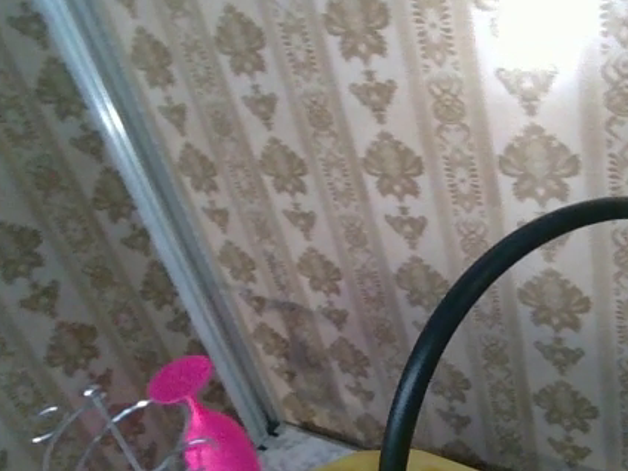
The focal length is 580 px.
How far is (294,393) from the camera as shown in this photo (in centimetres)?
88.2

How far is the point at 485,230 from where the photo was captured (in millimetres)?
519

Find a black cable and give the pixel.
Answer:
[570,216]

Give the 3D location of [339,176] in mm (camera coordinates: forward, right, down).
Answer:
(596, 28, -59)

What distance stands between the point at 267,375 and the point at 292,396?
0.166 ft

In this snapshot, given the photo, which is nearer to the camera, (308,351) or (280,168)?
(280,168)

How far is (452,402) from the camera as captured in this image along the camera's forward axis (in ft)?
2.20

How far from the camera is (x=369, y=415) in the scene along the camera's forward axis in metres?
0.79

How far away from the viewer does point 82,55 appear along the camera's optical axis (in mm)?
688

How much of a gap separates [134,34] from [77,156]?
15.8 centimetres

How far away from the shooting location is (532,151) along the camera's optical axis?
1.487ft

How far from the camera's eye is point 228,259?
0.80 metres

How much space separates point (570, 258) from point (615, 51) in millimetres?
177

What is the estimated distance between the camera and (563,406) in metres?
0.57

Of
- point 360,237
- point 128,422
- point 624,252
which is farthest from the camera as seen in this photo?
point 128,422

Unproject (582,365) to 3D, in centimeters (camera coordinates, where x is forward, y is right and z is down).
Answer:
(52.6, 25.8, 12.5)

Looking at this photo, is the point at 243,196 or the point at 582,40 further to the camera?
the point at 243,196

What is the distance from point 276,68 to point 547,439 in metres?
0.48
